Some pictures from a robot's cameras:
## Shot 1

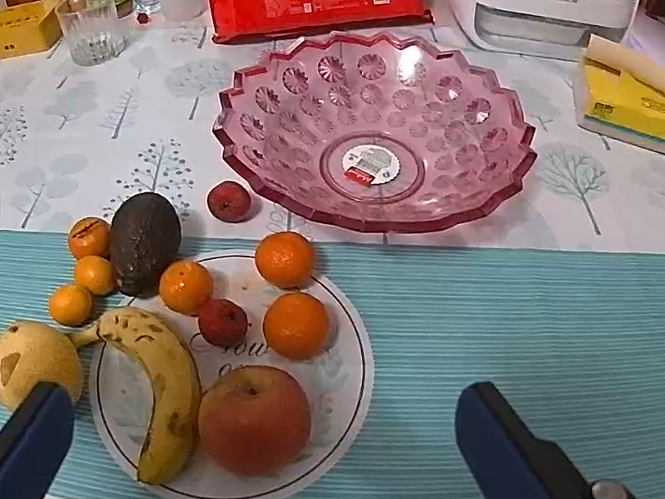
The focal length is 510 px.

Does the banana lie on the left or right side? left
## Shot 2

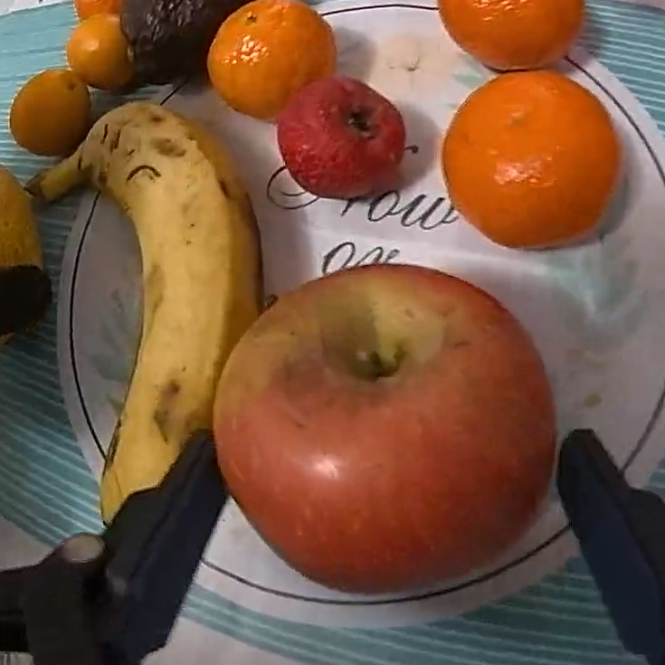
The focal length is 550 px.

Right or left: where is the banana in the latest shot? left
